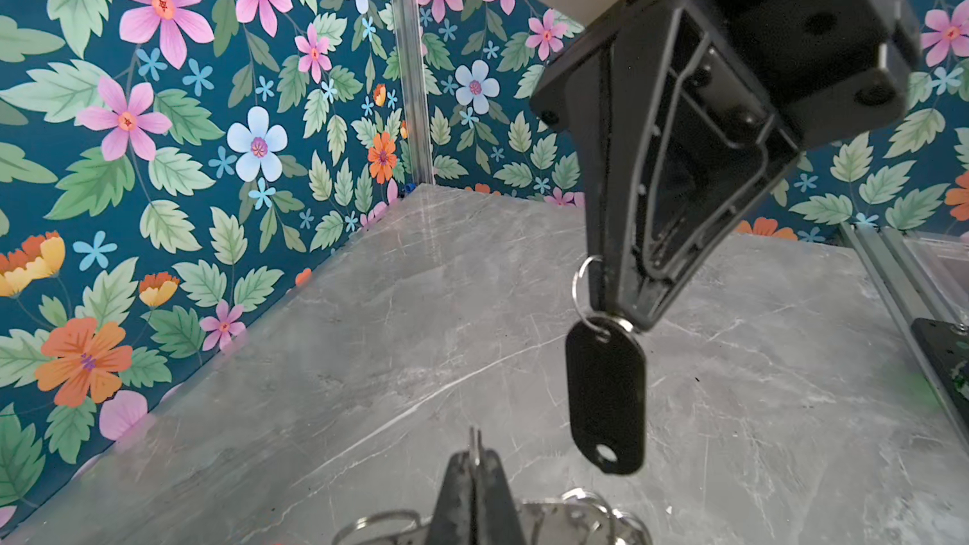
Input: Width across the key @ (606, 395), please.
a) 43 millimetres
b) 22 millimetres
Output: b
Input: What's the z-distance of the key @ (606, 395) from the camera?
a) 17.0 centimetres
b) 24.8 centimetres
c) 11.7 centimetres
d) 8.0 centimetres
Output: c
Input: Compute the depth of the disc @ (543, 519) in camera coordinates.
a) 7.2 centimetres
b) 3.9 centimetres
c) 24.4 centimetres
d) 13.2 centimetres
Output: a
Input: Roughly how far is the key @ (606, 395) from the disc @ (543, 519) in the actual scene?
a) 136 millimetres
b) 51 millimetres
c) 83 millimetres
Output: b
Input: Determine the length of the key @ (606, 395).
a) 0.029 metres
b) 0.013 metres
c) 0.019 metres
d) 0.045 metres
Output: d
